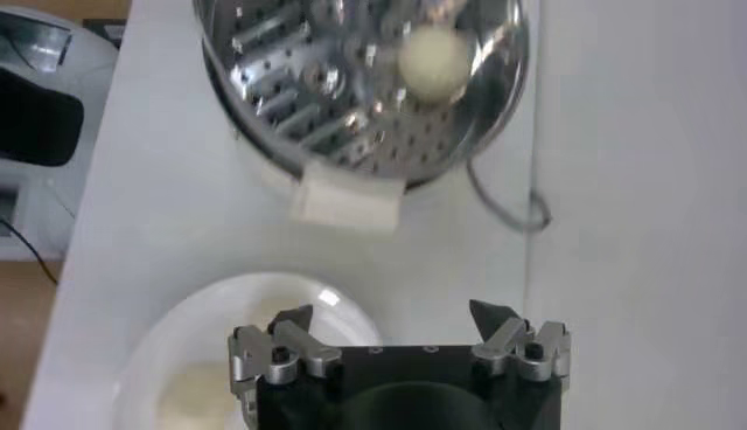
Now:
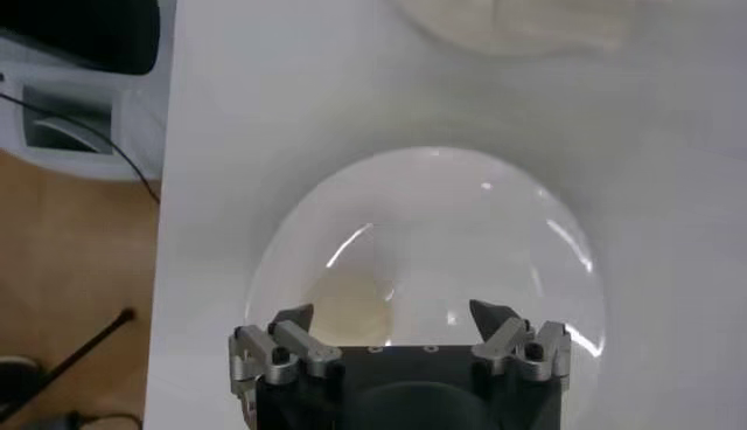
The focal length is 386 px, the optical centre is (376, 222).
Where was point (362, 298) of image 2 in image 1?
[214, 382]
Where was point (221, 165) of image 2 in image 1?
[110, 278]
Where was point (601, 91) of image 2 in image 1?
[401, 232]
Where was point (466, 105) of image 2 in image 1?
[304, 239]
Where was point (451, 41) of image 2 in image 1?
[296, 195]
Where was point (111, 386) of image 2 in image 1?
out of view
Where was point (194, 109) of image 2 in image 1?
[94, 235]
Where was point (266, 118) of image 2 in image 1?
[152, 244]
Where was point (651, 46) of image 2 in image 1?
[434, 203]
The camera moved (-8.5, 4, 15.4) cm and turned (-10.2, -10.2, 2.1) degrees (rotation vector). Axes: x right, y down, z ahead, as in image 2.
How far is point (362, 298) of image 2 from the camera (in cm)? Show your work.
In image 1: (214, 382)
Lens distortion: small
Corrected for the turn = (214, 382) rotated by (10.2, 10.2, -2.1) degrees = (300, 304)
Disparity in x = 300 - 362 = -62 px
Pixels from centre = 300 - 376 = -76 px
Depth = (focal length * move right - pixels from centre * move ahead) / disparity = (386 * (-8.5) - (-76) * 15.4) / (-62) = (-3281 - (-1170.4)) / (-62) = -2110.6 / (-62) = 34.0 cm
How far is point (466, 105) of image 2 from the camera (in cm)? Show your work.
In image 1: (304, 239)
Lens distortion: small
Corrected for the turn = (304, 239) rotated by (10.2, 10.2, -2.1) degrees = (373, 171)
Disparity in x = 373 - 466 = -93 px
Pixels from centre = 373 - 376 = -3 px
Depth = (focal length * move right - pixels from centre * move ahead) / disparity = (386 * (-8.5) - (-3) * 15.4) / (-93) = (-3281 - (-46.2)) / (-93) = -3234.8 / (-93) = 34.8 cm
